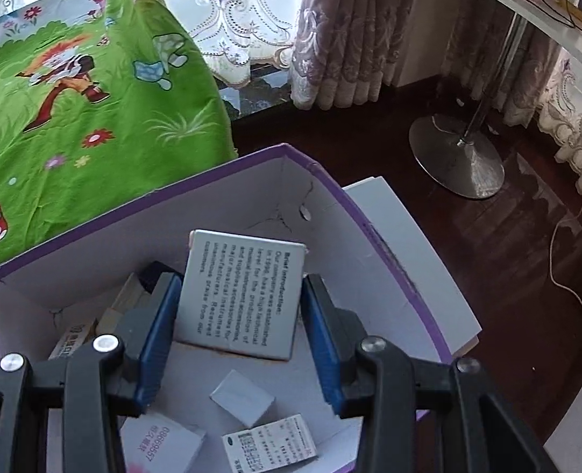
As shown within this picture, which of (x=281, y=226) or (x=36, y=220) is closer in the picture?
(x=36, y=220)

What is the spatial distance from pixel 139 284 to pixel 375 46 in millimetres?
999

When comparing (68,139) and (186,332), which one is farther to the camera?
(68,139)

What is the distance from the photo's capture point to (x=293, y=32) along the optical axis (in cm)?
95.8

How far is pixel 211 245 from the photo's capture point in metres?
0.112

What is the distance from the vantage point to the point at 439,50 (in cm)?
114.7

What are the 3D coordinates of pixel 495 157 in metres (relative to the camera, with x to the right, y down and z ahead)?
(0.833, -0.281, 1.124)

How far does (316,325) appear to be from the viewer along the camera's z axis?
0.100m

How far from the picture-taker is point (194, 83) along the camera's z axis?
0.306 m

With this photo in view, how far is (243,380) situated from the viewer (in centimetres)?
25.3

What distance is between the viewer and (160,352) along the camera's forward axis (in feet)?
0.282

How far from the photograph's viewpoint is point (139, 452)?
0.213 meters

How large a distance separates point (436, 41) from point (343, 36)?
1.830 ft

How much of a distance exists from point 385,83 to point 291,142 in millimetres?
464

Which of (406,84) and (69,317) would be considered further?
(406,84)

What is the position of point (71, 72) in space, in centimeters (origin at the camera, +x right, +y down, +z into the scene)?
(-30.4, -22.6, 34.7)

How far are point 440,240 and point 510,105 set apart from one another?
751mm

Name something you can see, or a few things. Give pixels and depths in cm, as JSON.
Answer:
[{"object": "grey carton", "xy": [240, 293], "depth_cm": 10.8}]
